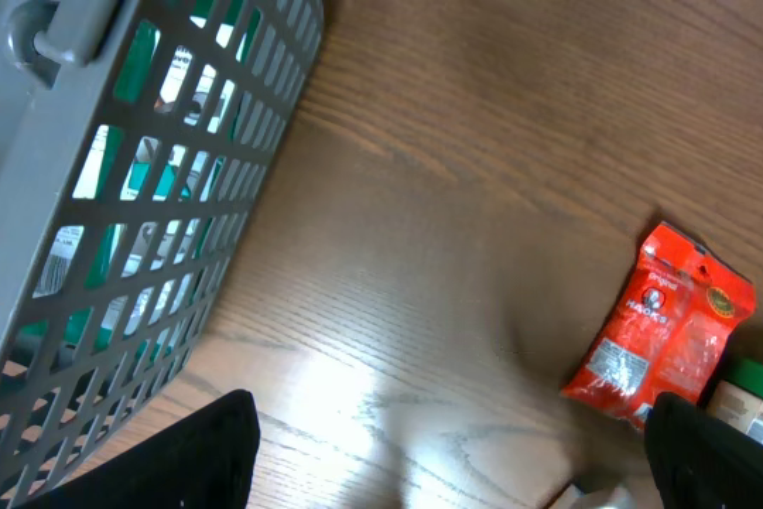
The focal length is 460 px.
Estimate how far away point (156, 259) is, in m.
0.229
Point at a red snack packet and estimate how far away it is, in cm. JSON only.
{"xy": [688, 299], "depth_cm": 37.3}
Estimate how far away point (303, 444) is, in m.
0.405
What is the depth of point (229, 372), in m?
0.397
